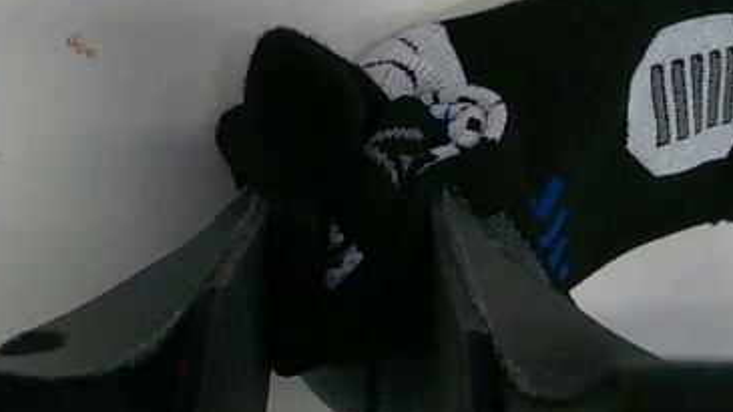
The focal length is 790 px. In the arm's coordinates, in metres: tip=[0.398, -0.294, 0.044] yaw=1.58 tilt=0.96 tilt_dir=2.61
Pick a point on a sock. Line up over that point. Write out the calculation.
Sock: pixel (665, 91)
Spot straight below the gripper: (357, 201)
Gap right in the picture ≈ 0.109 m
Gap up in the picture ≈ 0.017 m
Picture right, in the arm's axes = (cos(yaw), sin(yaw)) = (cos(1.58), sin(1.58)) = (-0.009, 1.000)
Picture up, in the arm's axes = (-sin(yaw), cos(yaw)) = (-1.000, -0.009)
Move = gap right × picture right + gap up × picture up = 0.109 × (-0.009, 1.000) + 0.017 × (-1.000, -0.009) = (-0.018, 0.109) m
Target = tip + move = (0.398, -0.294) + (-0.018, 0.109) = (0.380, -0.185) m
Distance to move = √((-0.018)² + 0.109²) = 0.110 m
Lined up already (within 0.02 m)? 0.110 ≥ 0.02, so no
